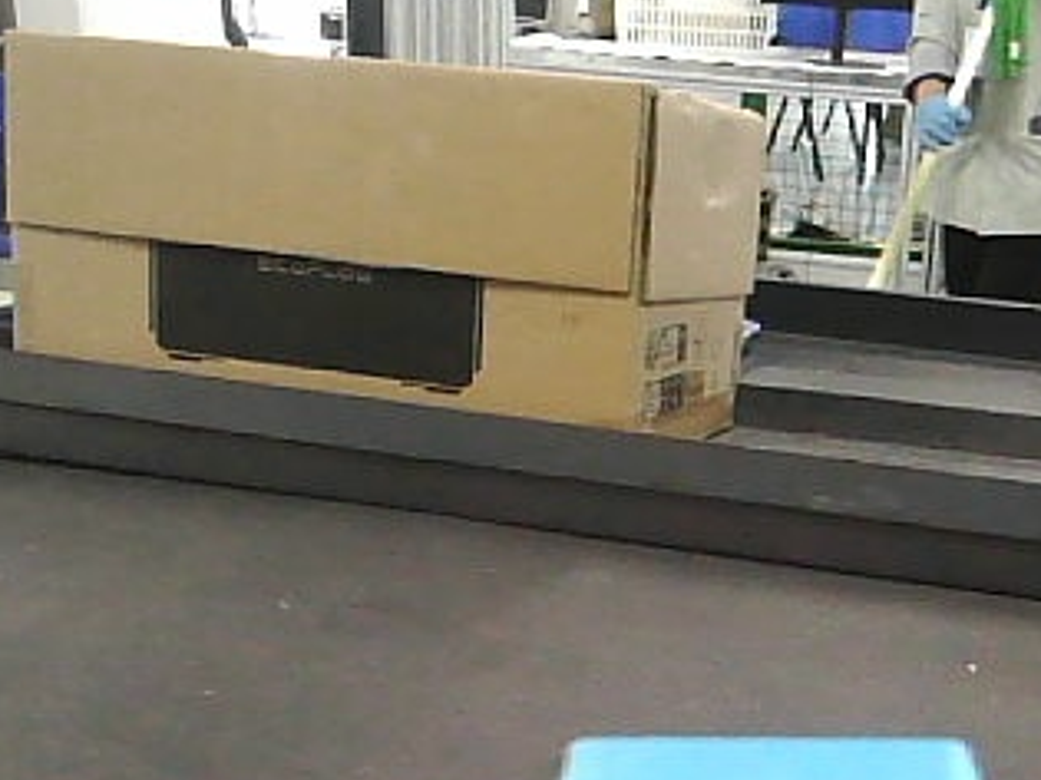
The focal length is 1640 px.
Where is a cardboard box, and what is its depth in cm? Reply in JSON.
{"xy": [338, 226], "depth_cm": 105.7}
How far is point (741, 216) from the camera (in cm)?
115.8
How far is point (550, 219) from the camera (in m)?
1.021
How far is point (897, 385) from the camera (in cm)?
172.6
